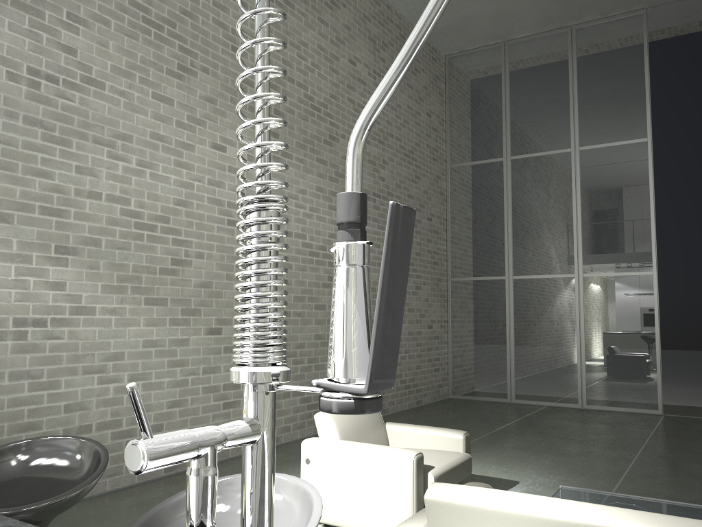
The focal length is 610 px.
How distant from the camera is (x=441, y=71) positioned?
10671 millimetres

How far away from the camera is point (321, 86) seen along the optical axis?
738cm

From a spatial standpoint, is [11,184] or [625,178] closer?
[11,184]

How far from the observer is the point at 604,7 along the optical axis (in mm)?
9121

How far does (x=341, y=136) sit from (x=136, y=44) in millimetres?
3171

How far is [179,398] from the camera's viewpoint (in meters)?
5.28

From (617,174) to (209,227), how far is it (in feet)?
21.2

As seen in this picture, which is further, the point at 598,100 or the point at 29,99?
the point at 598,100

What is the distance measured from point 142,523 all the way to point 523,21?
9800mm

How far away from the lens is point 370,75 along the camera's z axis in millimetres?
8452

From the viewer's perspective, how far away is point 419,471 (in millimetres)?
3603

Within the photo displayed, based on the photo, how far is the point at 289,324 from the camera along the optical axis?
6644 mm

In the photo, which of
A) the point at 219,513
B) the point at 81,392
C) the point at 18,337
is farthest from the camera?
the point at 81,392

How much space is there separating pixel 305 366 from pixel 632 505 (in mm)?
3969

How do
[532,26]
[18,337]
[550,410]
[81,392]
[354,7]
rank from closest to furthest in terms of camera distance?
1. [18,337]
2. [81,392]
3. [354,7]
4. [550,410]
5. [532,26]

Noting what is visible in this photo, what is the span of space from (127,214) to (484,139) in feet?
22.9

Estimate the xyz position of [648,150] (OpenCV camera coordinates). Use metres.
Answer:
(4.38, -1.66, 8.95)

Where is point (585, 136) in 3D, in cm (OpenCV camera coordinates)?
(365, -196, 944)

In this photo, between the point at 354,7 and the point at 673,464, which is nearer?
the point at 673,464

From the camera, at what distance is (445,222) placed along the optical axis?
10507 mm

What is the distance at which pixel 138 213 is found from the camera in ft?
16.4

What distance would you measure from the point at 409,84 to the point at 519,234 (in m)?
2.97

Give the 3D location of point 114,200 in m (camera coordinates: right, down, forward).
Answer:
(-1.86, -0.49, 4.80)
